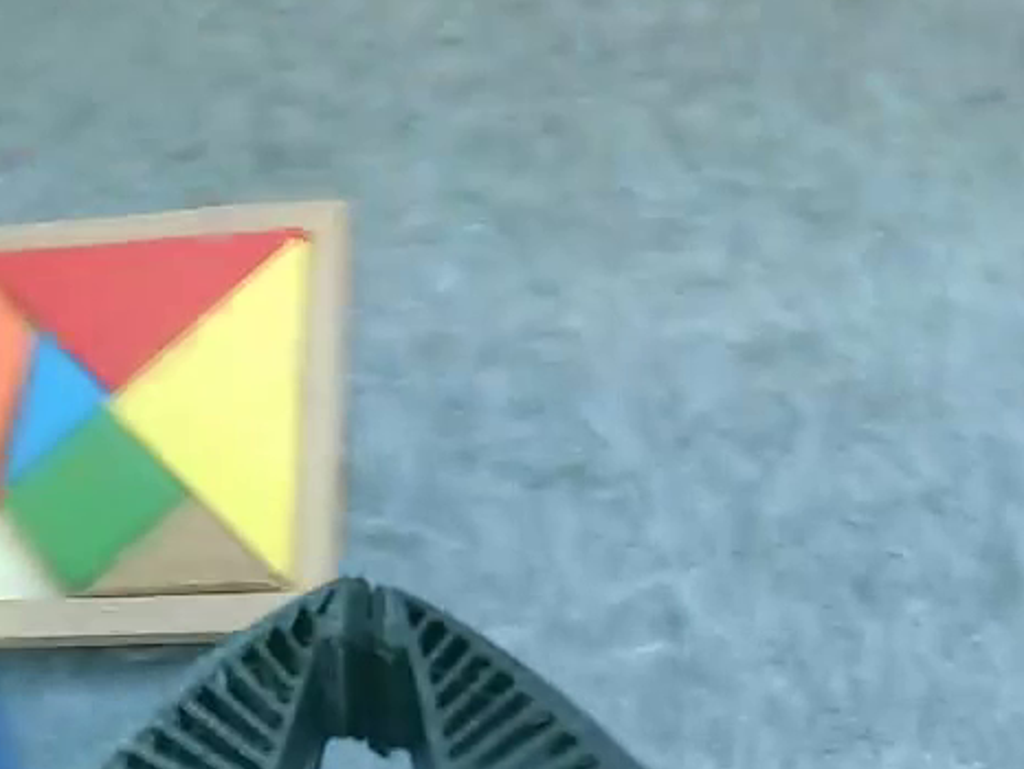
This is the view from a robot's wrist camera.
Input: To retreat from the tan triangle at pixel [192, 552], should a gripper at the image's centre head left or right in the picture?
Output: Right.
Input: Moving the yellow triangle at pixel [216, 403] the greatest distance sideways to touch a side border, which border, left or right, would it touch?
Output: Right.
